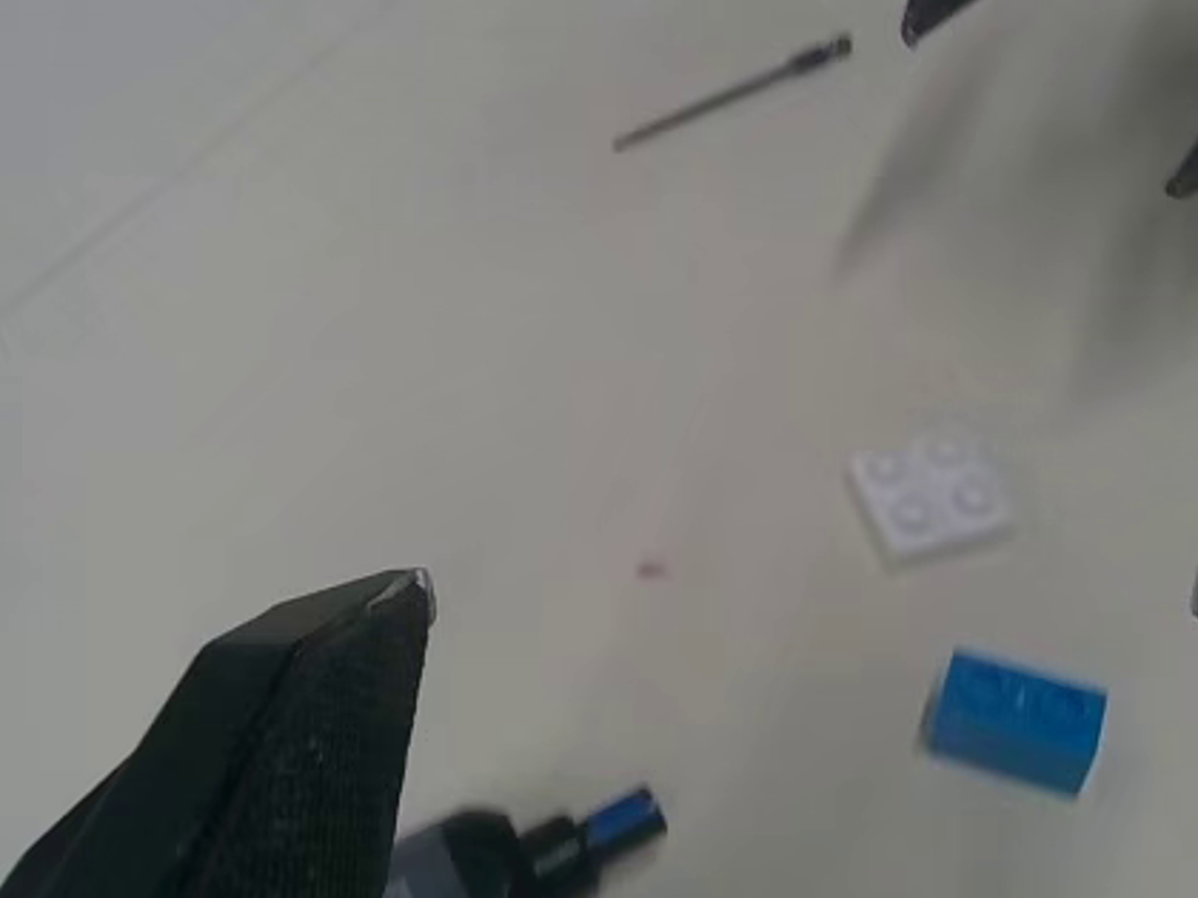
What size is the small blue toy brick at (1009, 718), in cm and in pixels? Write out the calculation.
Real size ≈ 3.2 cm
Edge pixels: (938, 696), (1096, 746)
Size in the image = √((1096 - 938)² + (746 - 696)²) = 166 px
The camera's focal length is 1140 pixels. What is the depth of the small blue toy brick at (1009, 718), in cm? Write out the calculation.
Depth = focal length × real size / size in the image = 1140 × 3.2 / 166 = 22.0 cm
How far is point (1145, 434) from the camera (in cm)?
29.0
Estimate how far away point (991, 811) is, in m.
0.229
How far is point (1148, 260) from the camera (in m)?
0.333
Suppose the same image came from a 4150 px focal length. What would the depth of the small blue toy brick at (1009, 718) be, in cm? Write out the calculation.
Depth = focal length × real size / size in the image = 4150 × 3.2 / 166 = 80.0 cm
